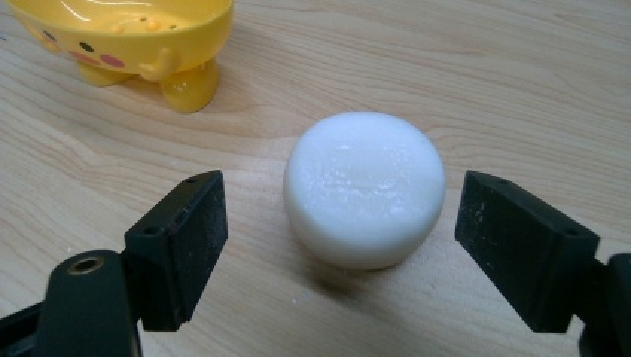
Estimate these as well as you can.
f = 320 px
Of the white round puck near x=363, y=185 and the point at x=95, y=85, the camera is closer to the white round puck near x=363, y=185.
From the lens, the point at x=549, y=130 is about 18.0 centimeters away.
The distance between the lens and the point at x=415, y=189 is 12.0 centimeters.
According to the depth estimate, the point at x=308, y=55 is 21.0 centimeters from the camera.
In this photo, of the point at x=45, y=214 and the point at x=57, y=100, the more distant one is the point at x=57, y=100.
